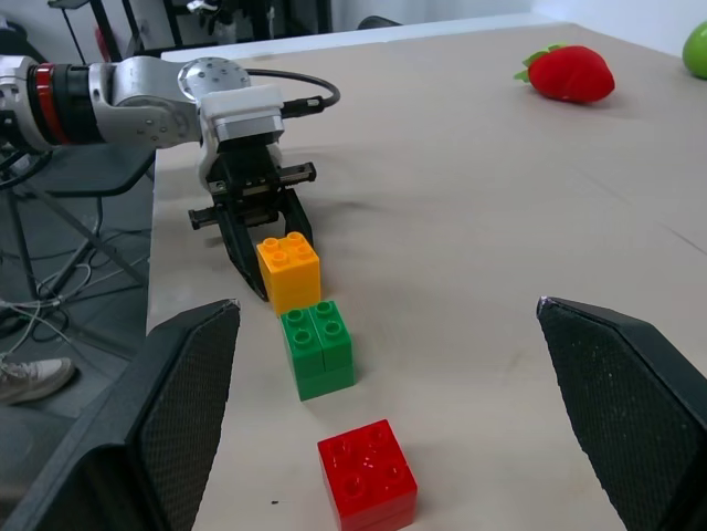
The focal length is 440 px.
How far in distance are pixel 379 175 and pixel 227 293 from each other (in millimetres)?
183

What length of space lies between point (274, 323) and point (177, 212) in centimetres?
16.3

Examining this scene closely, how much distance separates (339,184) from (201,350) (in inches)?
12.64

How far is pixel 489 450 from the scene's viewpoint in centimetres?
19.7

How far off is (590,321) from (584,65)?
1.691 ft

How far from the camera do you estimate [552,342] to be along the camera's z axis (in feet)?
0.31

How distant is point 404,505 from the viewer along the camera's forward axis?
6.33 inches

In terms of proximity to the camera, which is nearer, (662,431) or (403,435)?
(662,431)

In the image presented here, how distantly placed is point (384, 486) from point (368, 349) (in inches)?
3.74

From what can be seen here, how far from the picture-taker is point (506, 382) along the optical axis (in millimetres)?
224

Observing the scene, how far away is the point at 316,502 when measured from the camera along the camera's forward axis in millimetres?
184

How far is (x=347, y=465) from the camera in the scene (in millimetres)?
162

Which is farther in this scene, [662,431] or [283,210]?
[283,210]

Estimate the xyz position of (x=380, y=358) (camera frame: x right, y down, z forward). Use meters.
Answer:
(0.018, 0.052, 0.241)

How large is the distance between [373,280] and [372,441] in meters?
0.14

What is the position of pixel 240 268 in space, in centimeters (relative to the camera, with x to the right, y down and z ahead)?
(-7.0, 0.3, 28.5)

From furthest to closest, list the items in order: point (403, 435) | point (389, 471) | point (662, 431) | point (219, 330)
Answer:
1. point (403, 435)
2. point (389, 471)
3. point (219, 330)
4. point (662, 431)

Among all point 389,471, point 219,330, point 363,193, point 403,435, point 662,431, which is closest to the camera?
point 662,431

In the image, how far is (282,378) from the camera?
0.23 m

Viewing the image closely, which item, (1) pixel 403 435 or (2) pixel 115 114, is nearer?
(1) pixel 403 435

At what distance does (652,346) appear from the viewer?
70mm

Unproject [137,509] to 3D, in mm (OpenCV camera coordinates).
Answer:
(-30, 35, 61)

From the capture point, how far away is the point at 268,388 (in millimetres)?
230
